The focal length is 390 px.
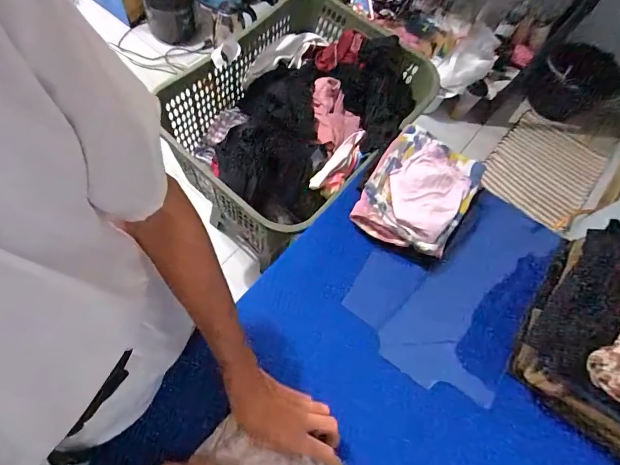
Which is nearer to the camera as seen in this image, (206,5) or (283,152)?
(283,152)

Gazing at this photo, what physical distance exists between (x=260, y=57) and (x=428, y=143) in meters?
0.50

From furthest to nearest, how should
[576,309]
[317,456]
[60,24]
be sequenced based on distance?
[576,309] > [317,456] > [60,24]

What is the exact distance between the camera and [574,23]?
1.61m

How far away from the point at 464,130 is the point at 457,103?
148mm

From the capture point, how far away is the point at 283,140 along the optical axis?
84.4cm

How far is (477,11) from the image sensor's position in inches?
66.37

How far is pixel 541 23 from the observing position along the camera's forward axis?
1638mm

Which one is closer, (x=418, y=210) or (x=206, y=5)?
(x=418, y=210)

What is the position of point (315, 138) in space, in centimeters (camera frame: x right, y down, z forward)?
(0.6, -21.2, 85.1)

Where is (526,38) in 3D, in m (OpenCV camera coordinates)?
(0.898, -0.834, 1.708)

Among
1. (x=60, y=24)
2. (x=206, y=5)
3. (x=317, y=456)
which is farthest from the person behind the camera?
(x=206, y=5)

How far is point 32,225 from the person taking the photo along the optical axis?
0.19 m

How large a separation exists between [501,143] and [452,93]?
0.34 meters

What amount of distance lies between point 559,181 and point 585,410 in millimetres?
1495

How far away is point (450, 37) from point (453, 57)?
0.27m

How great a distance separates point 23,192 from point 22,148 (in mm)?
23

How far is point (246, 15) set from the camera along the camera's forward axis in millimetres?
1610

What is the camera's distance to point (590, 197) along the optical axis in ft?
5.90

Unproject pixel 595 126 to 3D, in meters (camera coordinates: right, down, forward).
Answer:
(1.182, -0.468, 1.794)

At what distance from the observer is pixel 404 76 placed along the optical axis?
893 millimetres

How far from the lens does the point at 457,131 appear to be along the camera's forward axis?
1.73 metres
